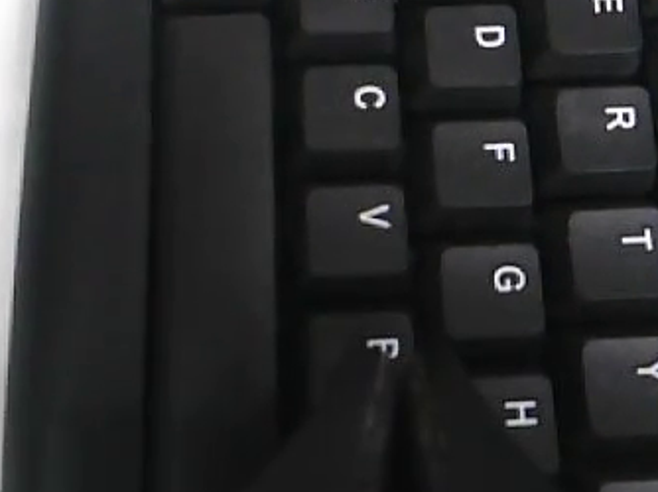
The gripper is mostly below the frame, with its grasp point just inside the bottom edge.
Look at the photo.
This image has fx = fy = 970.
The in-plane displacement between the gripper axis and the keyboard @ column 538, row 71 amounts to 23 mm to the right and 39 mm up.
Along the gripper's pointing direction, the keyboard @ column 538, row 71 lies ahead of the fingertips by 47 mm.
